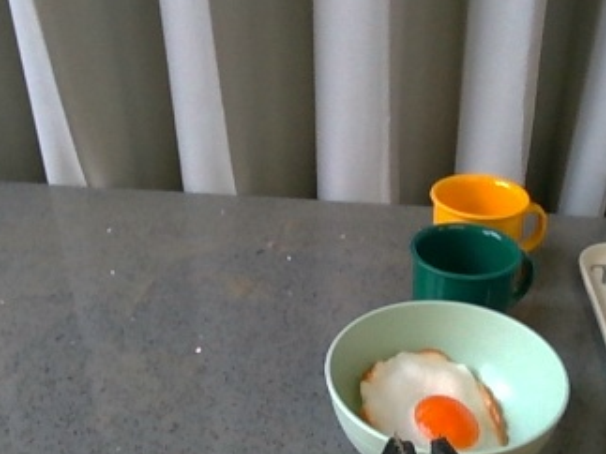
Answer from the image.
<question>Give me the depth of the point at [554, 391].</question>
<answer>Roughly 38.5cm</answer>
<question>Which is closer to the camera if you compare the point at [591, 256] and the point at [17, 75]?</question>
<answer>The point at [591, 256]</answer>
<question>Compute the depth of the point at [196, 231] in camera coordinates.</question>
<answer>Roughly 65.5cm</answer>
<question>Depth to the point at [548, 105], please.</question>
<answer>Roughly 66.7cm</answer>
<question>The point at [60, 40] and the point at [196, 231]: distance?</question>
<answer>Roughly 19.7cm</answer>
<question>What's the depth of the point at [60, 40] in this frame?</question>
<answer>Roughly 66.3cm</answer>
